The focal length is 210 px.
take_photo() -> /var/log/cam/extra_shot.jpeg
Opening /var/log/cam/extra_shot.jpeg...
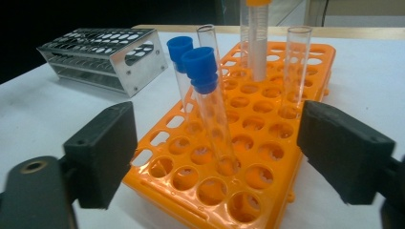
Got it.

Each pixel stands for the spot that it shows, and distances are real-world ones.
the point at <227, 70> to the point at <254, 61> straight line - 4.5 cm
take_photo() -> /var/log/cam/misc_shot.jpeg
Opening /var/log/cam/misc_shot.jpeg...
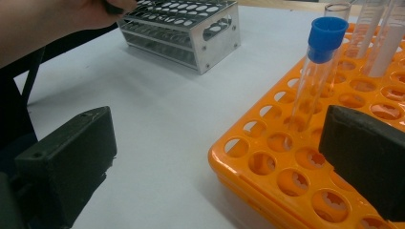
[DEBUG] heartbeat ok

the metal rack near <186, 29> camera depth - 28.1 cm
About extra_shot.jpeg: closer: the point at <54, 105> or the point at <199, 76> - the point at <199, 76>
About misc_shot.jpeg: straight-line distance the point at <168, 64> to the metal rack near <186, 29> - 10.1 cm
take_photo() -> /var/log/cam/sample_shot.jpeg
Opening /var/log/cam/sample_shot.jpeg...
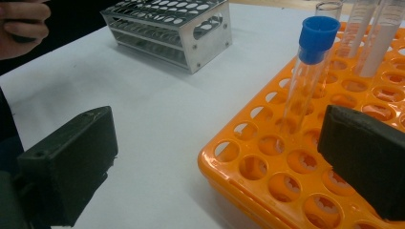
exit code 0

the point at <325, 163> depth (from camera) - 13.0 cm
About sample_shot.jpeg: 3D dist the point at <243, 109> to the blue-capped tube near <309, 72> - 7.2 cm
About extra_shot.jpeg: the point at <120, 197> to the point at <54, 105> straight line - 26.8 cm
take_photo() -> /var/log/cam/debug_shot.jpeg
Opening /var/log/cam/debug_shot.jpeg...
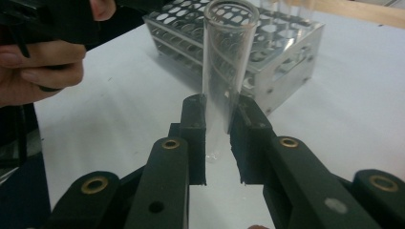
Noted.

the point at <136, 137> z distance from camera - 26.4 cm
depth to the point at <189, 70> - 32.4 cm
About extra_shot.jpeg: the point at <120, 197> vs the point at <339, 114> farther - the point at <120, 197>
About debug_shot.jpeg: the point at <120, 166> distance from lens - 24.0 cm
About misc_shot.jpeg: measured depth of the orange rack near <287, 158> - 14.1 cm
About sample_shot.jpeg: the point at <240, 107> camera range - 24.8 cm
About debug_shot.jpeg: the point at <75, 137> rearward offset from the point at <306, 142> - 7.6 cm
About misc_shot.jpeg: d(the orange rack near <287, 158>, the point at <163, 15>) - 30.0 cm
